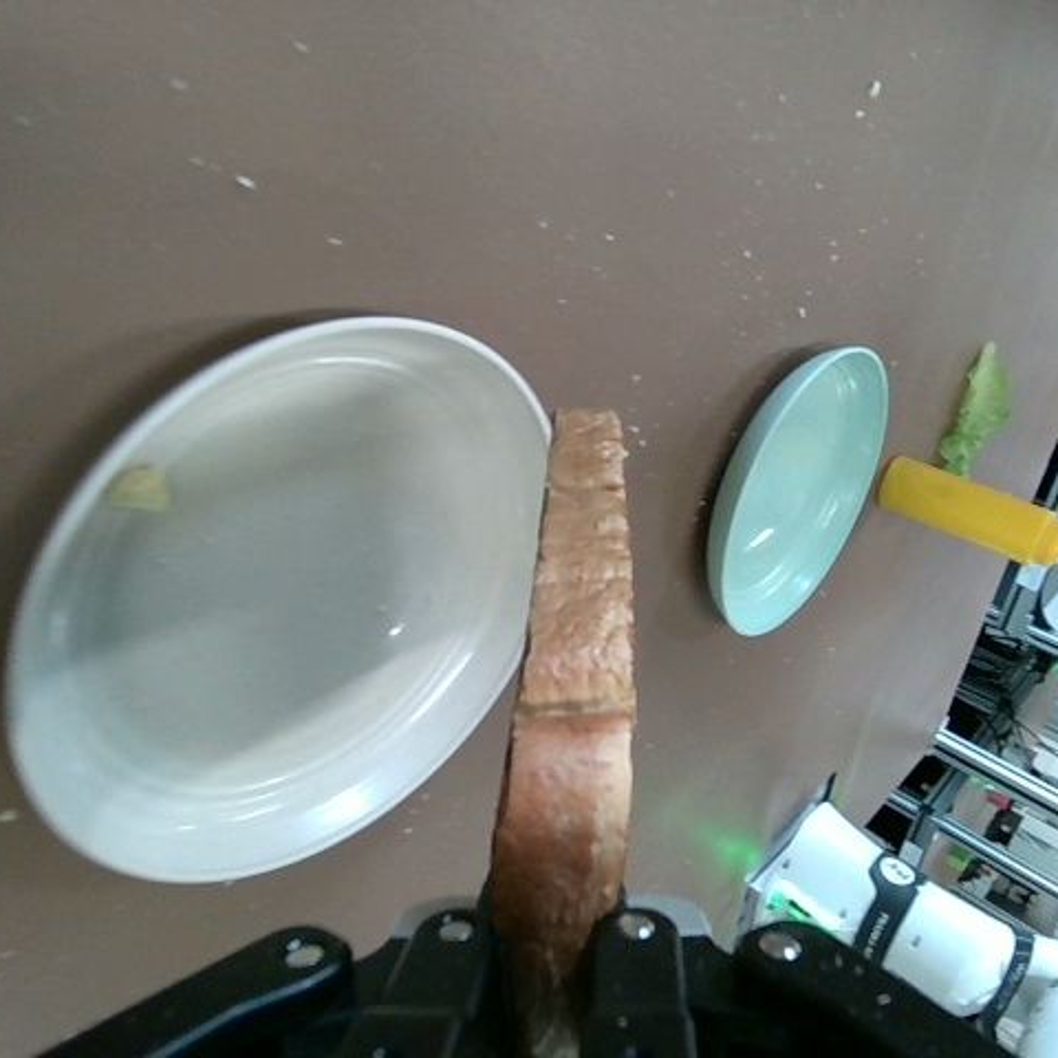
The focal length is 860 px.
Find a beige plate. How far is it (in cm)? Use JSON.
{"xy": [254, 596], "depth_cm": 27.2}
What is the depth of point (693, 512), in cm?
50.1
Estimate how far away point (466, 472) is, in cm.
32.9
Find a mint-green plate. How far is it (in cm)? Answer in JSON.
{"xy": [794, 497], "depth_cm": 59.8}
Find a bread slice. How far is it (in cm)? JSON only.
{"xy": [574, 728], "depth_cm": 12.4}
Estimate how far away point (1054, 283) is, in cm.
97.1
